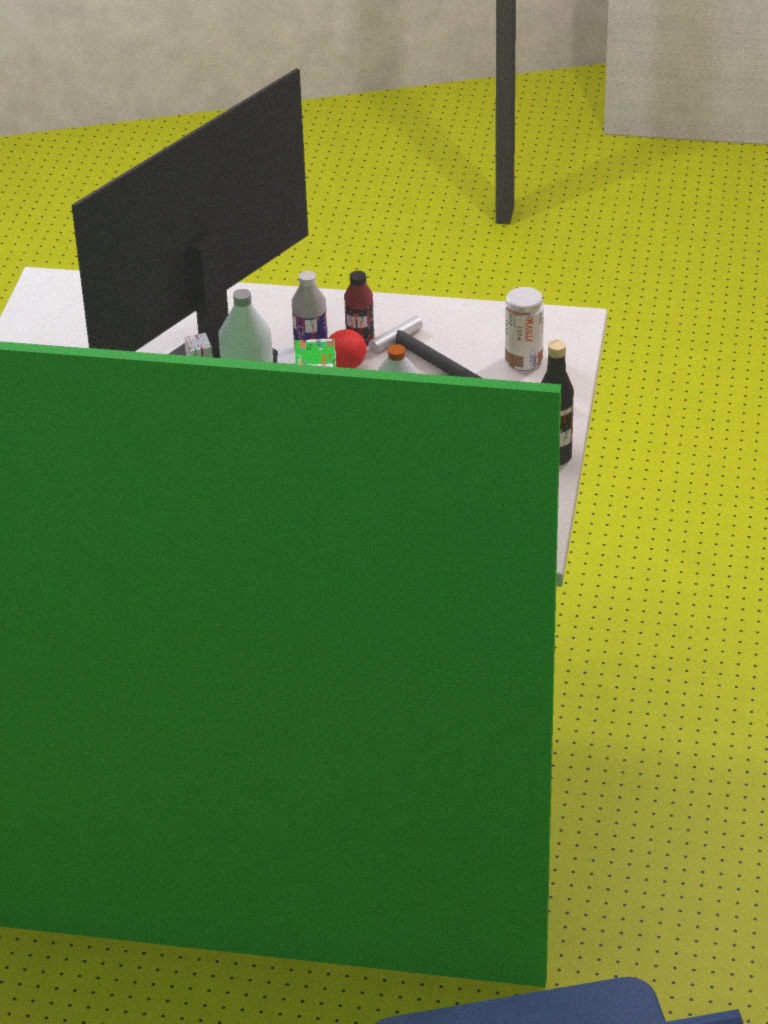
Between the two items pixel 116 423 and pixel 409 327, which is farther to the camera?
pixel 409 327

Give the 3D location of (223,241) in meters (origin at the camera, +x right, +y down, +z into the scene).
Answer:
(-0.280, -0.472, 4.355)

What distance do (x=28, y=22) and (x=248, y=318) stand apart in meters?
2.574

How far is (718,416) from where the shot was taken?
5.575 meters

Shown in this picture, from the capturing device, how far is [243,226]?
172.59 inches

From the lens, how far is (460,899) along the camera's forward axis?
166.01 inches

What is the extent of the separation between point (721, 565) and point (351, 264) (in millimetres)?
1394

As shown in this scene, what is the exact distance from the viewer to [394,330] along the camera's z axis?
14.806ft

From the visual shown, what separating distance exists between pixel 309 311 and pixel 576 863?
1.115 metres

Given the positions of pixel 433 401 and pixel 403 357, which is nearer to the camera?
pixel 433 401

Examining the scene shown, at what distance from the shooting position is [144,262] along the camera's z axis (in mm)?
4205

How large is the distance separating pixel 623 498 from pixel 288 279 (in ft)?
3.755

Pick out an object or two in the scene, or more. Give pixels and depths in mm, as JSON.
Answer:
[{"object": "hammer", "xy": [418, 347], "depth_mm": 4476}]

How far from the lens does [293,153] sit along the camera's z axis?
4.415 metres

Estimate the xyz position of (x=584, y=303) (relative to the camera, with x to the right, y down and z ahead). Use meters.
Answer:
(0.477, -0.496, 5.932)

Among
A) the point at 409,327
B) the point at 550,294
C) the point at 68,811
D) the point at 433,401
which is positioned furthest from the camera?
the point at 550,294

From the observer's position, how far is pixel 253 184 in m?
4.359

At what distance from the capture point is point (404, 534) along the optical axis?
12.224 ft
